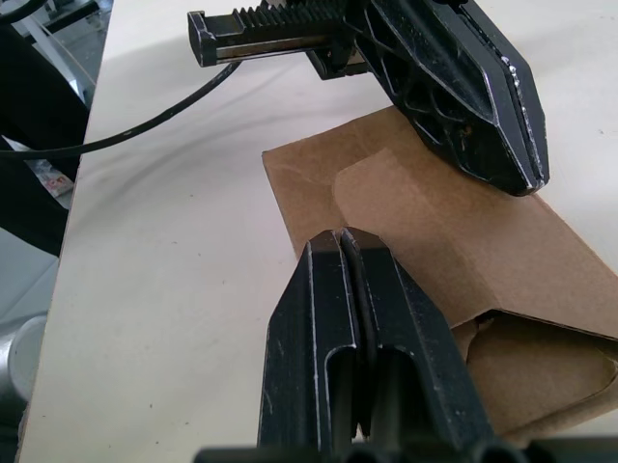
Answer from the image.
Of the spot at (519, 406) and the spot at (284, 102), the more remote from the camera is the spot at (284, 102).
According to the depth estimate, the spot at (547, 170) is 9.2 centimeters from the camera.
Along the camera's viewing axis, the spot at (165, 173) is 23.6 centimeters out.
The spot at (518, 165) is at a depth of 9.1 centimeters.
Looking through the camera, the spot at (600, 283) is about 8.5 centimeters away.
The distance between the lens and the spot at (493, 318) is 8.6 centimeters.
